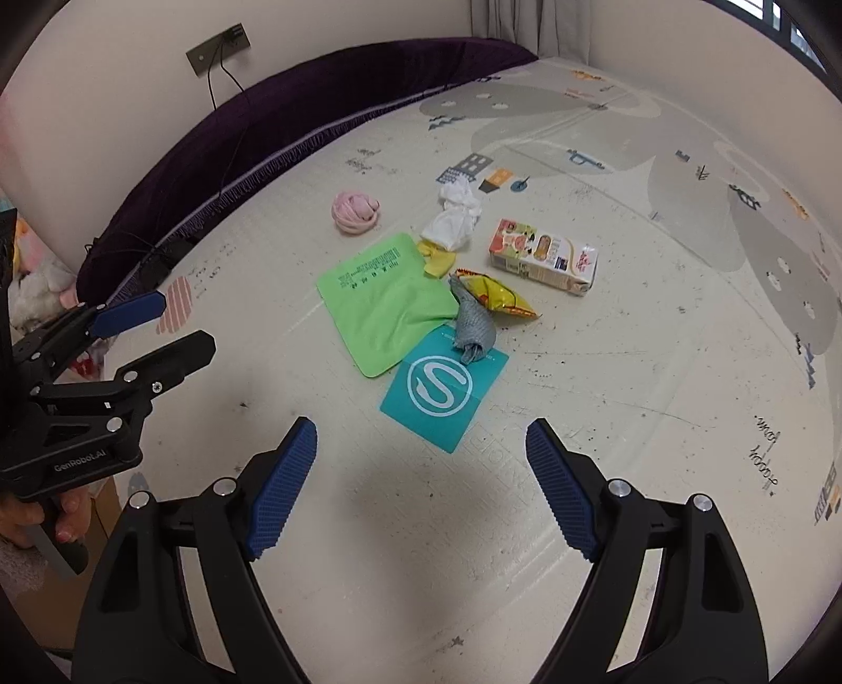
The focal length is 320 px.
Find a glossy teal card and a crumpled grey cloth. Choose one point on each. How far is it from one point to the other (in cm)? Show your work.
Glossy teal card: pixel (448, 390), depth ≈ 30.4 cm
Crumpled grey cloth: pixel (474, 329), depth ≈ 31.1 cm
Offset across the image ≈ 6.3 cm
Depth offset = 31.1 - 30.4 = 0.7 cm
Distance = sqrt(offset across the image^2 + depth offset^2) = sqrt(6.3^2 + 0.7^2) = 6.3 cm
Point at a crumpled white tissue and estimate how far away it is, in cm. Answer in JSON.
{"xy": [455, 216], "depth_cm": 39.5}
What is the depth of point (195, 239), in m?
0.575
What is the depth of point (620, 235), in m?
0.366
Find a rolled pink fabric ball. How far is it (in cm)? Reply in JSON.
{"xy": [356, 211], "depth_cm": 41.1}
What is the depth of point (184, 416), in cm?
36.2
